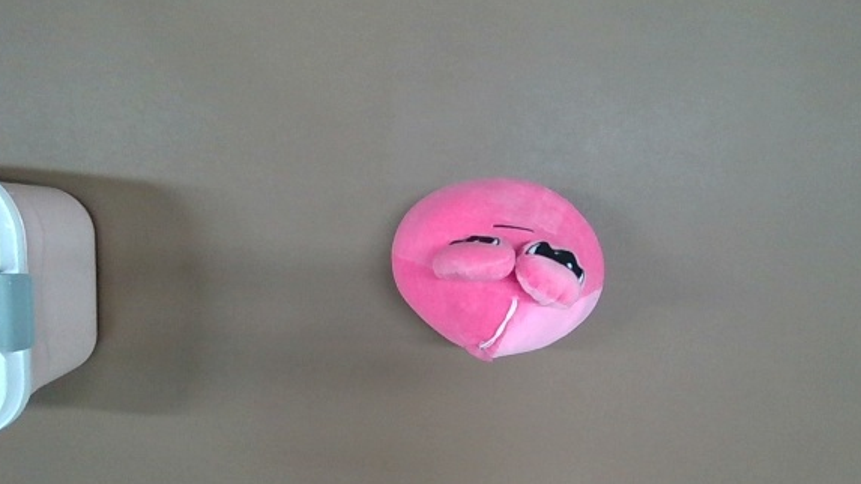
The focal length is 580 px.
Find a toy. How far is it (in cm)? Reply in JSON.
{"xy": [499, 265], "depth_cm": 42.0}
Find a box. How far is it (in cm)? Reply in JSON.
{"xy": [30, 308], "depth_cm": 48.9}
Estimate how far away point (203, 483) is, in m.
0.67
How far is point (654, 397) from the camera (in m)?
0.62
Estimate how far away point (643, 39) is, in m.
0.55
